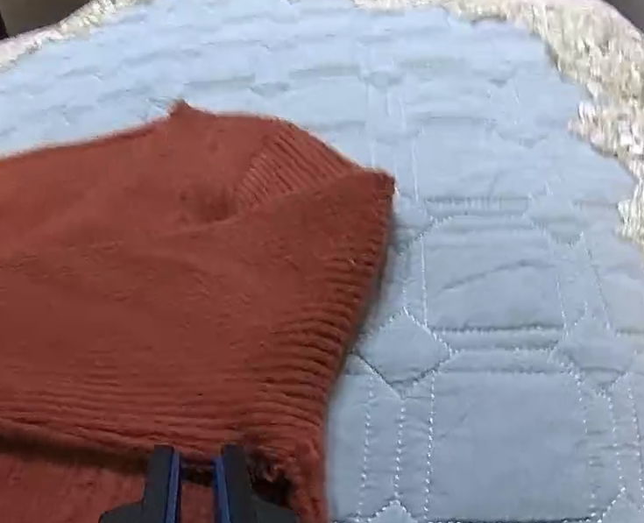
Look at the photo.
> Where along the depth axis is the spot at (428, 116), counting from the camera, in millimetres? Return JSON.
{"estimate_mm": 247}
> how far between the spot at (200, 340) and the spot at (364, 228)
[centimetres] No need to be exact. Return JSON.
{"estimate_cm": 6}
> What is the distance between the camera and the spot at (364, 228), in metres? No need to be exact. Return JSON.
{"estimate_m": 0.18}
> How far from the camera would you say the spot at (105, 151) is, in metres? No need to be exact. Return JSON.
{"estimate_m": 0.25}
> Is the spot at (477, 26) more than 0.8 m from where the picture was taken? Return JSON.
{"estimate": false}
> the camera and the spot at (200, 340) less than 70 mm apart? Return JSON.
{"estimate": false}
